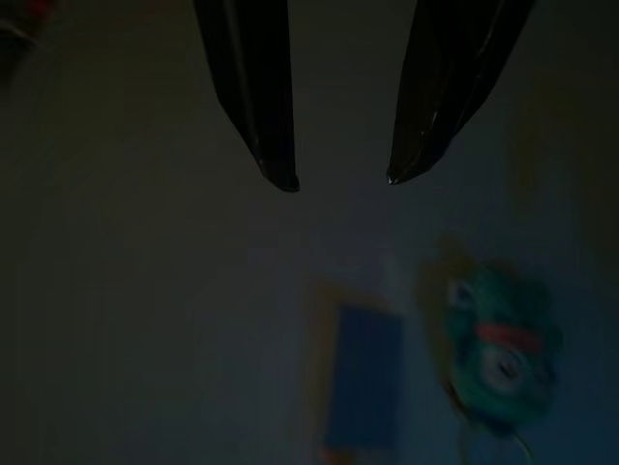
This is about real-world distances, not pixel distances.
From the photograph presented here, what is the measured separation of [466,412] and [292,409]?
11.2 cm

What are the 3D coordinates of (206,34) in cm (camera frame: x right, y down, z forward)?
(-1.7, -3.4, 6.3)

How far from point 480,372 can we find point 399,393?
2.13 inches

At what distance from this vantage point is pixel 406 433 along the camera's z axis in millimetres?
241

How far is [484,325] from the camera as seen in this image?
22.6cm

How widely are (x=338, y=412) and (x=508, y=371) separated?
10.5 centimetres

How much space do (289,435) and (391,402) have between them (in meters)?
0.068

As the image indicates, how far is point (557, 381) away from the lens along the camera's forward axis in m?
0.256

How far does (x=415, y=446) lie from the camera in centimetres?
23.9

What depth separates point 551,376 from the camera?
23.6cm

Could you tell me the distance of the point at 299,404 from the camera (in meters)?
0.244

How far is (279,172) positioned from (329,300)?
7.19 inches

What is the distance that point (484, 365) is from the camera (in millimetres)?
221

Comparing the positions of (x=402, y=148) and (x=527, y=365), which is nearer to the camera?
(x=402, y=148)

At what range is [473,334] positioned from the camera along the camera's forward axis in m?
0.226

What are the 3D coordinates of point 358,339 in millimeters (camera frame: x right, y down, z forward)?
(33, 68, 259)

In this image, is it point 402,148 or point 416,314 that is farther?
point 416,314

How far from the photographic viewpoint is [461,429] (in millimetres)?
243

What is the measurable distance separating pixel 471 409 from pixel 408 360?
47 mm

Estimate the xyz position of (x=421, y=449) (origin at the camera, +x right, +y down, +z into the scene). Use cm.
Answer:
(6.9, 13.1, 23.8)
